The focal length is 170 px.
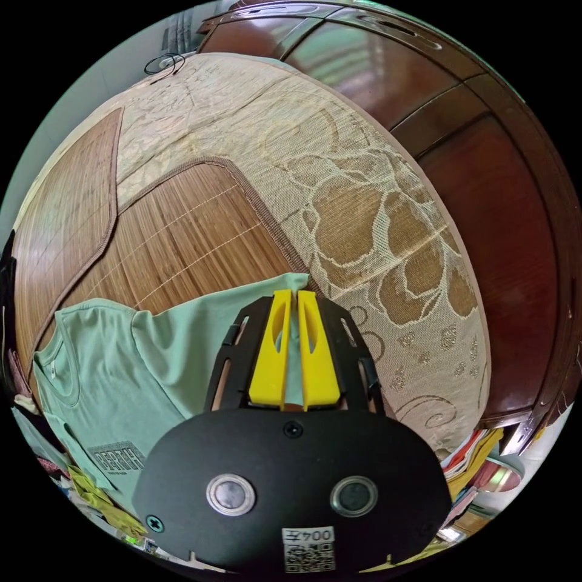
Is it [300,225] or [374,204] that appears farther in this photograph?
[300,225]

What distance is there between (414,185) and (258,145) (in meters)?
0.296

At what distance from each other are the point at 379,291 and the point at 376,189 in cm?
15.9

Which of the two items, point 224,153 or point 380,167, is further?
point 224,153

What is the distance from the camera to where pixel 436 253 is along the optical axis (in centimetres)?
20.0

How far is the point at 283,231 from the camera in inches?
10.68

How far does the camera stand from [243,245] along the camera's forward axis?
260mm

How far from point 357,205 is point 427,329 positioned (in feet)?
0.718

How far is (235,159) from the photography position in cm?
26.0

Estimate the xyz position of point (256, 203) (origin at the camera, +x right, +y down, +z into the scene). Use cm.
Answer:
(-6.6, -15.8, 26.7)

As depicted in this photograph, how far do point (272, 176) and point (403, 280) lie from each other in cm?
28.1

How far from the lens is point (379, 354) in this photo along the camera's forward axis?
265 millimetres

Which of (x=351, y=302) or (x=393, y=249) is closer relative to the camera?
(x=393, y=249)

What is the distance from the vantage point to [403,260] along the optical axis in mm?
223

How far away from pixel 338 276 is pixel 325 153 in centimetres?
21.9

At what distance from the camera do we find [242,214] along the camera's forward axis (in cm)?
26.2

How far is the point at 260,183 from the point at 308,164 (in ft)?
0.299

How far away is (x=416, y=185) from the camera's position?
20.4 centimetres

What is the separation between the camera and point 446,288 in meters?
0.215

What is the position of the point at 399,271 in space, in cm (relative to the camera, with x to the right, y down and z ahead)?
(15.8, -3.6, 22.9)

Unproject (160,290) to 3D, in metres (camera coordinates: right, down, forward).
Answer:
(-0.221, -0.007, 0.230)
